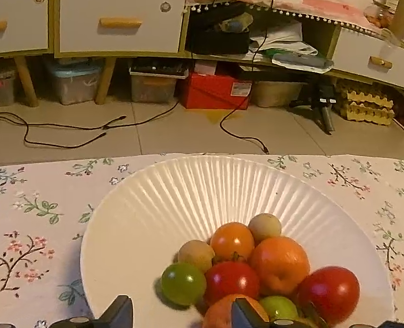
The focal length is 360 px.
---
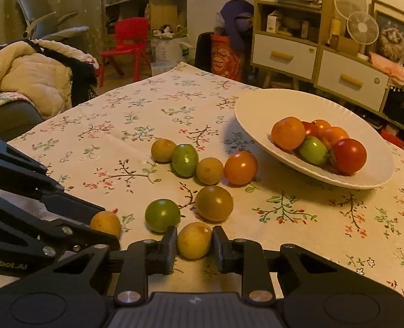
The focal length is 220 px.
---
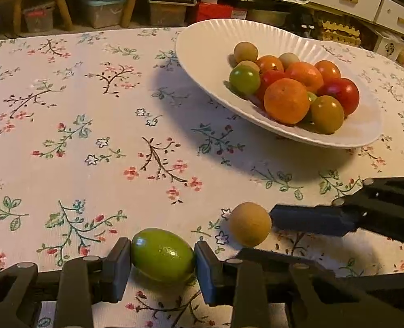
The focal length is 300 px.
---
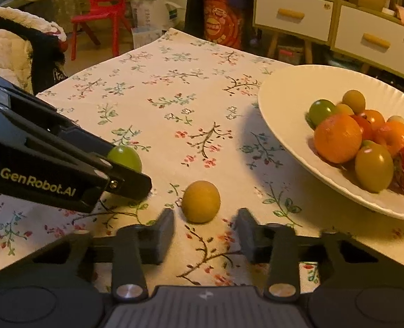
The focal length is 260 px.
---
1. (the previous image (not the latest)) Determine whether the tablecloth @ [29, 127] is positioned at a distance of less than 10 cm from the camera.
No.
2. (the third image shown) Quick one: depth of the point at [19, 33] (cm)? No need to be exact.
Around 95 cm.
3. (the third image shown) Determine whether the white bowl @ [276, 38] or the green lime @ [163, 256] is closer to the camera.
The green lime.
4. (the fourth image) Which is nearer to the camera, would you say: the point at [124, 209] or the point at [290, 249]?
The point at [290, 249].
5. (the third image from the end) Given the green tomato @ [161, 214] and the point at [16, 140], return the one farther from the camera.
The point at [16, 140].
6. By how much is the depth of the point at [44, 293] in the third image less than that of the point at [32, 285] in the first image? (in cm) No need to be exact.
13 cm.
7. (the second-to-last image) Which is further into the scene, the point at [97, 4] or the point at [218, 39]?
The point at [97, 4].
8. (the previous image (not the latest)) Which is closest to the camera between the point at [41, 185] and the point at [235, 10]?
The point at [41, 185].
